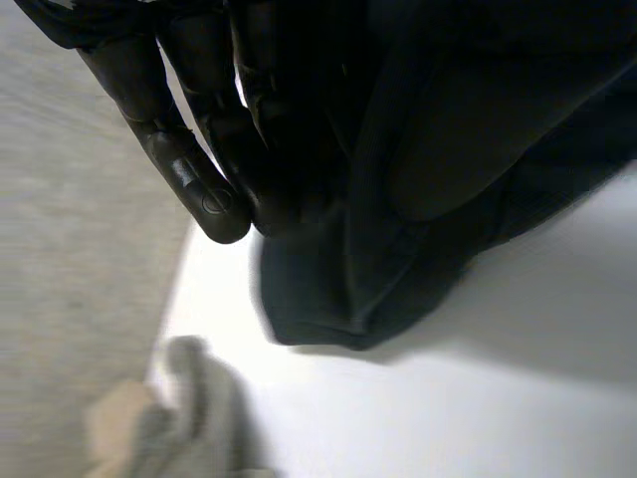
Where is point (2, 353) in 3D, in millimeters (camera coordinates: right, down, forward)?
(-321, 112, 392)

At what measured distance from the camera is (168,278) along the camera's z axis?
494 mm

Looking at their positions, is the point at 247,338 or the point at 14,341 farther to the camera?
the point at 14,341

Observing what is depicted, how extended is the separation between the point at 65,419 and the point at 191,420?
0.802 ft

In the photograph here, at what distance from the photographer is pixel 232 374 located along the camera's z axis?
289 millimetres

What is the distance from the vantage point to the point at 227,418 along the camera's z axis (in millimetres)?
248

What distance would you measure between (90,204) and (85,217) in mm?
16

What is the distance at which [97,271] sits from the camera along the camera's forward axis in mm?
447

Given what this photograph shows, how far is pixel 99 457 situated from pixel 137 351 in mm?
135

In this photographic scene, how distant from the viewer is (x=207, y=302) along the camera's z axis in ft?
1.256

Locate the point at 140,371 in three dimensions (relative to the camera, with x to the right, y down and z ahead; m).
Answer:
(-0.215, 0.156, 0.467)

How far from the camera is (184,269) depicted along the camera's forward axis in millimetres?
487

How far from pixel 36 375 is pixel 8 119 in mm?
272

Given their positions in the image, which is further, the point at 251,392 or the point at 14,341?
the point at 14,341

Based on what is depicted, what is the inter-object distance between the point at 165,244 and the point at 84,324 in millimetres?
128

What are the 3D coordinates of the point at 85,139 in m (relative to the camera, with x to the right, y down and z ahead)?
(-0.272, -0.119, 0.449)

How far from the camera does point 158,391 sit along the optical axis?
42.9 cm

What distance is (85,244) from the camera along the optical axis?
1.449 ft

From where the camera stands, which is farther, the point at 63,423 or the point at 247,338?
the point at 63,423

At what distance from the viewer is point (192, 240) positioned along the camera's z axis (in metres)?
0.497

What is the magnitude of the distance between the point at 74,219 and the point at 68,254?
40mm
